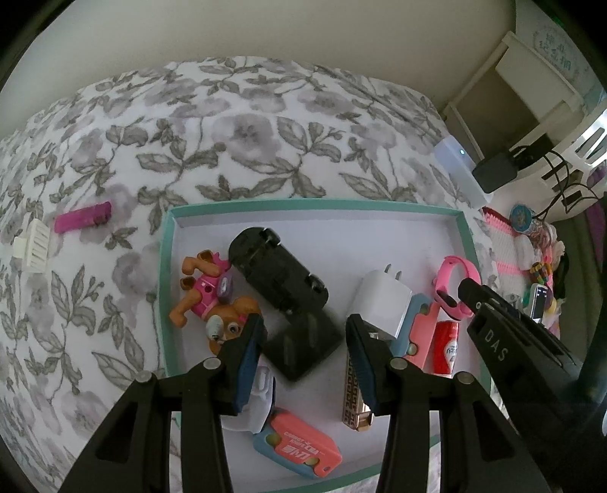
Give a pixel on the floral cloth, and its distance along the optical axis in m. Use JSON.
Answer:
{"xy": [247, 128], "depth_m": 0.215}

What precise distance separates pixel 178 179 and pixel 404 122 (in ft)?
1.06

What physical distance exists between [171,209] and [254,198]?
0.08 metres

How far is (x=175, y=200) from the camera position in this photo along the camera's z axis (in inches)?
7.14

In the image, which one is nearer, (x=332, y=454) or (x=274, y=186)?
(x=332, y=454)

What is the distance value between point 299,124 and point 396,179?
0.13 m

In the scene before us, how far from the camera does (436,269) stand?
0.22 m

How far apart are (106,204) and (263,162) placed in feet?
0.53

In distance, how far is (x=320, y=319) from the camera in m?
0.15

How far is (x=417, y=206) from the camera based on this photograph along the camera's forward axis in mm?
204

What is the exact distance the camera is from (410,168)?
0.845 ft

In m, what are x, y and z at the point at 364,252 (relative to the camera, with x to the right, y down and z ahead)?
(0.055, -0.007, 0.205)

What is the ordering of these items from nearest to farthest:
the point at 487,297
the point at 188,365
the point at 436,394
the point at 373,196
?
1. the point at 436,394
2. the point at 487,297
3. the point at 188,365
4. the point at 373,196

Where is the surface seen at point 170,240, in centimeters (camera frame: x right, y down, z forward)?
(-9.8, -1.5, 15.2)

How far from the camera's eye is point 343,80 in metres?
0.29

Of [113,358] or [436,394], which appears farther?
[113,358]

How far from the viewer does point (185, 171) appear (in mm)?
190

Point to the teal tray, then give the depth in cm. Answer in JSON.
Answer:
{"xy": [467, 242], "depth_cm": 21.7}

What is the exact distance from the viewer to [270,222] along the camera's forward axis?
19.1 cm
